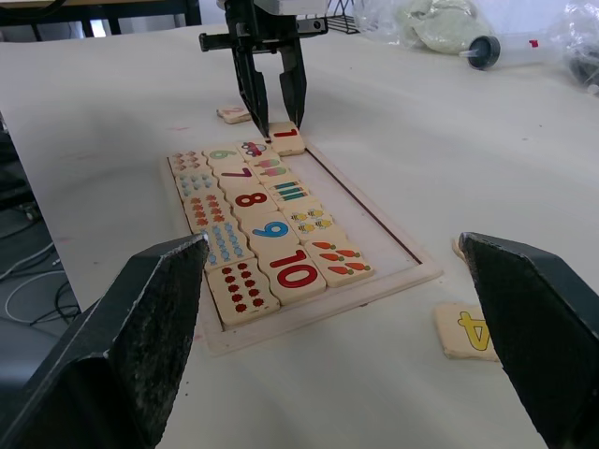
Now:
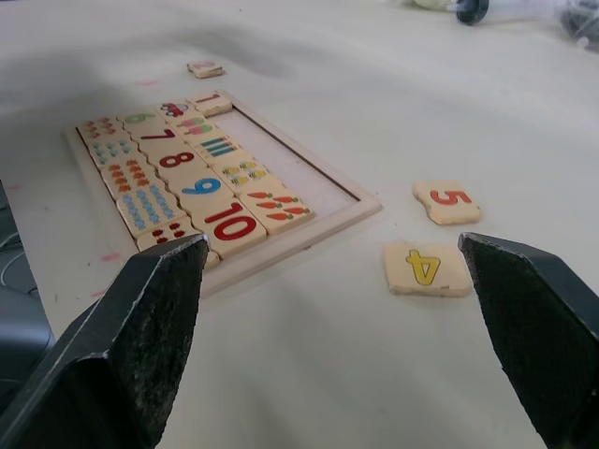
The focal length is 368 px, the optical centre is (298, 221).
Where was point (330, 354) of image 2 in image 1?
[405, 414]
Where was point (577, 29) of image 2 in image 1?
[588, 76]
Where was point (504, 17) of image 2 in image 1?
[514, 62]
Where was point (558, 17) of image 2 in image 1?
[567, 64]
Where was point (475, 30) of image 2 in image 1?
[487, 75]
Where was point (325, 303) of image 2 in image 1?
[391, 360]
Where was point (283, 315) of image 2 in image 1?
[353, 373]
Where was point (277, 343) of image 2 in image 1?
[352, 403]
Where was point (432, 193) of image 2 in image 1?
hidden
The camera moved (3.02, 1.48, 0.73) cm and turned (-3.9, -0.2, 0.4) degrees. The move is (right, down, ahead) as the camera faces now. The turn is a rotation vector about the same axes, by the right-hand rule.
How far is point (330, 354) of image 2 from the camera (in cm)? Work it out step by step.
Match in image 1: (405, 414)
Lens distortion: small
With the camera's turn undone = (405, 414) rotated by (3.9, 0.2, -0.4) degrees = (404, 383)
Shift in x = 404 − 330 = 74 px
Pixels from centre = 404 − 298 = 106 px
Depth = (focal length × move right − pixels from centre × move ahead) / shift = (368 × 3.02 − 106 × 0.73) / 74 = (1111.36 − 77.38) / 74 = 1033.98 / 74 = 14.0 cm
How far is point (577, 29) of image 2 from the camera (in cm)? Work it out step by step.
Match in image 1: (588, 76)
Lens distortion: too large to triangulate
Depth ≈ 45.6 cm
